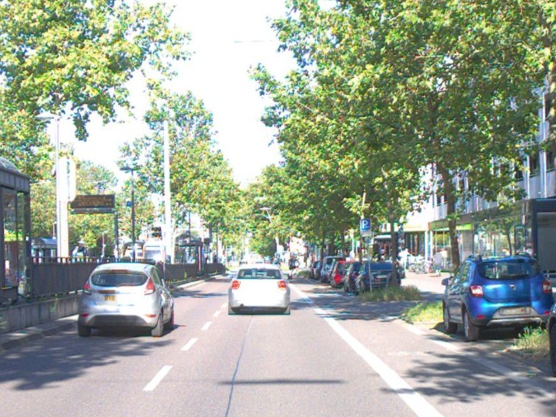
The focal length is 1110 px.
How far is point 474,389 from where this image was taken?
13171 millimetres

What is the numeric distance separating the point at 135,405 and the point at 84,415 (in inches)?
35.7

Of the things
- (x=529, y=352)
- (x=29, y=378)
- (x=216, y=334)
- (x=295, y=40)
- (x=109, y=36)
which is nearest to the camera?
(x=29, y=378)

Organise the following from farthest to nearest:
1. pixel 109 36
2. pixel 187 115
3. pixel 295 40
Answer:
pixel 187 115
pixel 109 36
pixel 295 40

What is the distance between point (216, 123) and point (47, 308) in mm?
48181

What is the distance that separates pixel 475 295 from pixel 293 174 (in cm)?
5065

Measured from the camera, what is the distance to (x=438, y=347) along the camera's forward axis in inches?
763

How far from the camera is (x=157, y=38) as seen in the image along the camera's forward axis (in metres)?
33.2

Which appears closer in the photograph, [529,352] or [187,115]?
[529,352]

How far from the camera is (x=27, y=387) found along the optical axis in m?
13.3

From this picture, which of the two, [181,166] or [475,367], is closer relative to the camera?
[475,367]

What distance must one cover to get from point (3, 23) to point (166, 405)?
2237 centimetres

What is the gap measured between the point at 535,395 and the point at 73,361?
7258 mm

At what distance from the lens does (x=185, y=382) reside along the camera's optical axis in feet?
45.3

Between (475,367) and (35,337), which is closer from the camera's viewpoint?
(475,367)

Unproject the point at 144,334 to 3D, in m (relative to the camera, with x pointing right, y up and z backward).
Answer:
(-2.75, -2.48, -22.82)

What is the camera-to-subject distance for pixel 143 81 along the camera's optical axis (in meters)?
33.3

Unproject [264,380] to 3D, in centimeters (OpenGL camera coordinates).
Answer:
(-16, -208, -1392)

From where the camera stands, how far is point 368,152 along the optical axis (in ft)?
86.0

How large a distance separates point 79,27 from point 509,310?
1752 centimetres

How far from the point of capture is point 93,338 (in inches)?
848

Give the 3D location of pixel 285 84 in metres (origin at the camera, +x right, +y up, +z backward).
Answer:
(0.19, 2.84, -26.80)

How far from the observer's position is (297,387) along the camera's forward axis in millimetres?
13127
